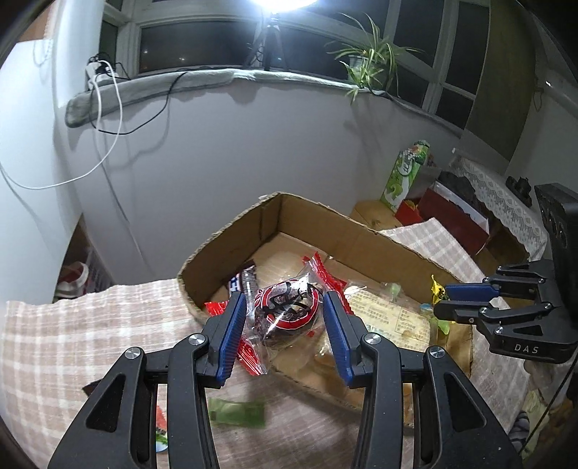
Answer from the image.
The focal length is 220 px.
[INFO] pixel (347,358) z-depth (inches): 2.8
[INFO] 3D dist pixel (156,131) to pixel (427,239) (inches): 24.5
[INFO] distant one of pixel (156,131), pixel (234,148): pixel (234,148)
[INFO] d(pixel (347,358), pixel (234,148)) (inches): 22.0
